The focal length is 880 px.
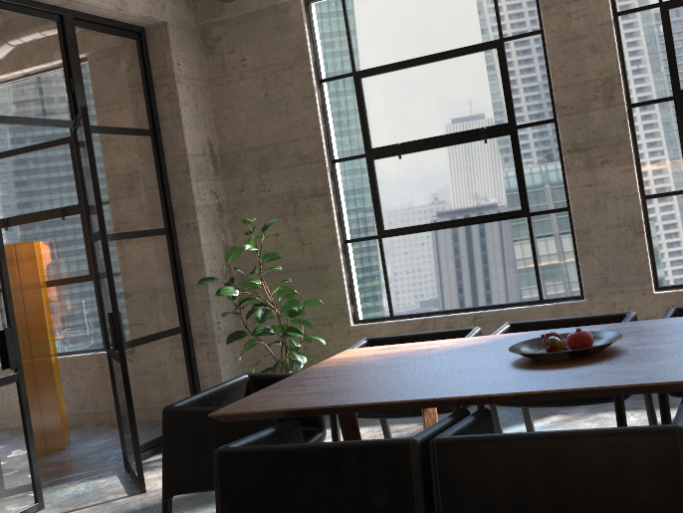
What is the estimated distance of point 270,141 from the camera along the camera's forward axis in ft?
22.7

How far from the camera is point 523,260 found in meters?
6.25

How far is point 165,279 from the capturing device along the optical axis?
22.0 feet

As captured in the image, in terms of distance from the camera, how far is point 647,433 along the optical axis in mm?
2262

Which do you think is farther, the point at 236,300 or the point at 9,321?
the point at 236,300

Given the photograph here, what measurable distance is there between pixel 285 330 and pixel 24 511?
6.92 feet

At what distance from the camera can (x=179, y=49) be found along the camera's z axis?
6.81 m

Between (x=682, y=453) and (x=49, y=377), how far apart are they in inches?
226

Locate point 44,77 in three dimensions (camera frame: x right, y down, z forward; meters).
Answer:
(-1.93, -1.17, 5.79)

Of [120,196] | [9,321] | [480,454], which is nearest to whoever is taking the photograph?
[480,454]

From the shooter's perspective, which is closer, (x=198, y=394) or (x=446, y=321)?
(x=198, y=394)

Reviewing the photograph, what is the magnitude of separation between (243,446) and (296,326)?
4.17 metres

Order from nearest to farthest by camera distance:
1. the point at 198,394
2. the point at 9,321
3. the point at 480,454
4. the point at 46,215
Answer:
1. the point at 480,454
2. the point at 198,394
3. the point at 9,321
4. the point at 46,215

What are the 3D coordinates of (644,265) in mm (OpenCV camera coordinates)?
(2033, 61, 5844)

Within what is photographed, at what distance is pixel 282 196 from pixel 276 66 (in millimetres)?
1014

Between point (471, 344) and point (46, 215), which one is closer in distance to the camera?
point (471, 344)

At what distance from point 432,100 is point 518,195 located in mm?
947

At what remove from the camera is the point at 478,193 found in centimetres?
634

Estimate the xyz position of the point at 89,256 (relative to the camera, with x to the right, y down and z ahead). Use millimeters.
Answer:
(-2205, -3, 7837)

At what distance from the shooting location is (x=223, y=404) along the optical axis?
411 cm

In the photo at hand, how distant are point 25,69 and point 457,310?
3.36 metres

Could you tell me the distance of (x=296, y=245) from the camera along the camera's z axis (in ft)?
22.7

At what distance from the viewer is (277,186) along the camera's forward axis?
6933 millimetres
